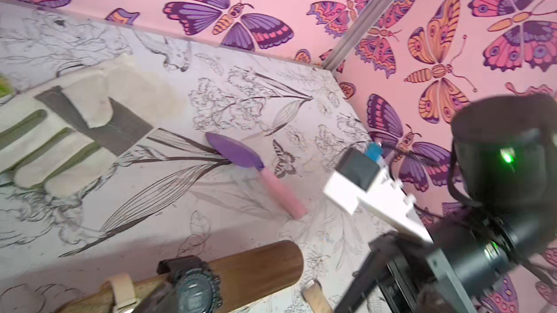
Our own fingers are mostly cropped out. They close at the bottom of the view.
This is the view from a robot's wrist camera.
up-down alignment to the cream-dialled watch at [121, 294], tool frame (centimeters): 13.0 down
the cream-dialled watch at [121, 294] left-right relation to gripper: left
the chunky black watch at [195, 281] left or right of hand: left
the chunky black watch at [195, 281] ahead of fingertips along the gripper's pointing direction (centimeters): 12.0
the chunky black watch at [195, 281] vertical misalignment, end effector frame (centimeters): 14.3 down
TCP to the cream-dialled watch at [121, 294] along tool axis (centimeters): 9.8
